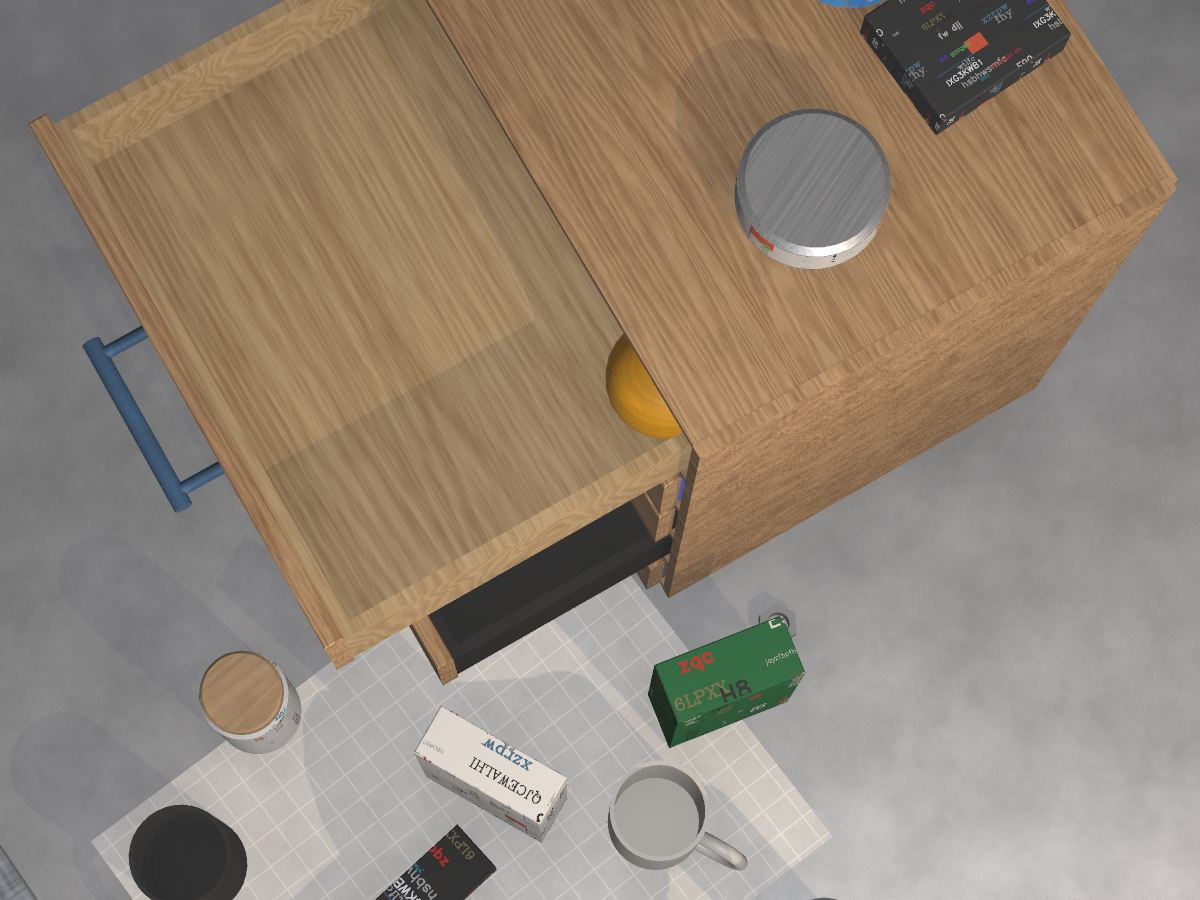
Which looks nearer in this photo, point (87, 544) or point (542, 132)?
point (542, 132)

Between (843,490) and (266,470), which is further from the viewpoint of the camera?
(843,490)

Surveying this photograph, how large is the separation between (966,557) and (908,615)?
0.060 metres

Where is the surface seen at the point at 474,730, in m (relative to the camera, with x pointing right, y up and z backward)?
(-0.082, -0.184, -1.906)

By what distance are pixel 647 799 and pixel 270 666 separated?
0.295 meters

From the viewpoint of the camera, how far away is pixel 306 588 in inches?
62.93

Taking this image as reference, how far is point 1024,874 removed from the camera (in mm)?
2066

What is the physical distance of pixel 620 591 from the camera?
6.900 ft

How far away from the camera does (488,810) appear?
6.714 ft

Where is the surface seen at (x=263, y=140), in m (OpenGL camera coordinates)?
(-0.201, 0.185, -1.741)

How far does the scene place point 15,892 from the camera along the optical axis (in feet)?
9.028

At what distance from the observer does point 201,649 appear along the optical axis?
2092 millimetres

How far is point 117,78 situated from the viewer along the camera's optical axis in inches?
85.75

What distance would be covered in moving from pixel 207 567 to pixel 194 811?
0.209m

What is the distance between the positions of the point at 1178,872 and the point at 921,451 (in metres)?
0.351

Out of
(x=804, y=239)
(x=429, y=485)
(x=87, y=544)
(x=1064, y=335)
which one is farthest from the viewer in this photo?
(x=87, y=544)

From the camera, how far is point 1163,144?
2.177 m

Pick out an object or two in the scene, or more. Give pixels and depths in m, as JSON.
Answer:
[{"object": "box", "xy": [725, 681], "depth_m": 1.924}]
